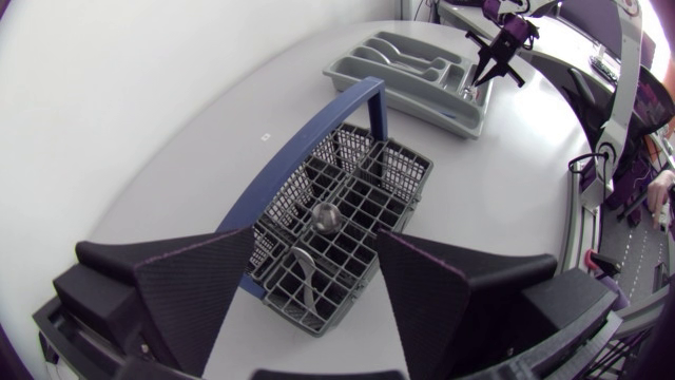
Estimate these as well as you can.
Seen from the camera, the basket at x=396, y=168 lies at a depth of 10.0 inches.
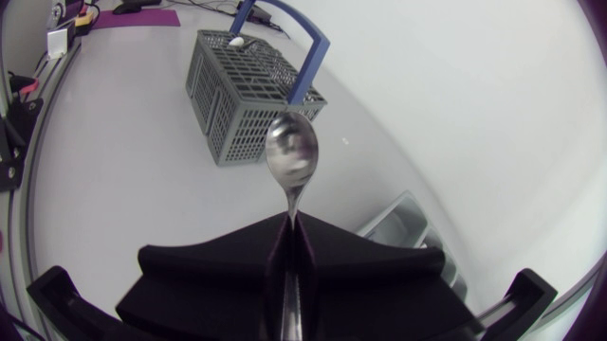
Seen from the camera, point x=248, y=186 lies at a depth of 11.8 inches.
